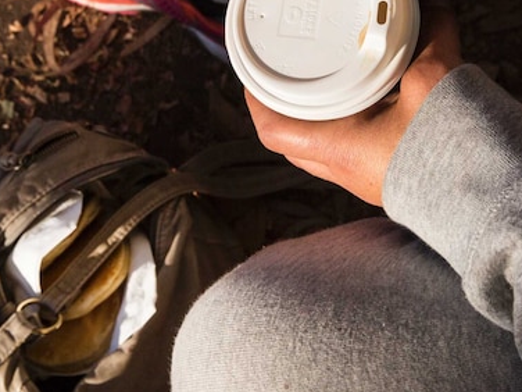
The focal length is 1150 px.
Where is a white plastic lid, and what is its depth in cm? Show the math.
Location: (322, 32)
Edges: (228, 54), (418, 9)
Apparent size = √((418 - 228)² + (54 - 9)²) = 195 px
Physical size ≈ 9.8 cm
Distance = focal length × physical size / apparent size = 1150 × 9.8 / 195 = 57.8 cm
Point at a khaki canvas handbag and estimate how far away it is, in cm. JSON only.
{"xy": [92, 275], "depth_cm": 70.8}
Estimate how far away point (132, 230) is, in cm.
71.6
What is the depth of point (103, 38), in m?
0.85
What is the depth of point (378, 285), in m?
0.57
